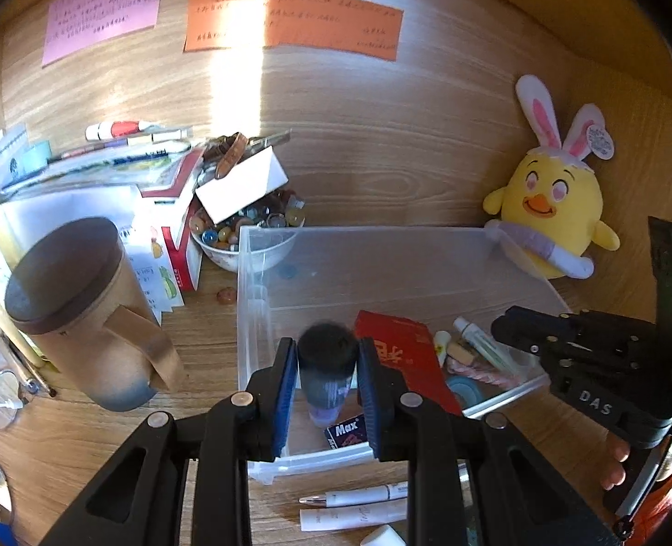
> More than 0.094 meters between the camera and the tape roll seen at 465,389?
yep
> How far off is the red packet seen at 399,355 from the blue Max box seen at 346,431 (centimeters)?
6.0
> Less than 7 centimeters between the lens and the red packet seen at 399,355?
nope
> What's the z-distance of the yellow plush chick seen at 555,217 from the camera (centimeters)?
26.1
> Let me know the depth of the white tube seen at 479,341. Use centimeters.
21.2
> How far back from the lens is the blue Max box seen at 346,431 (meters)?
0.161
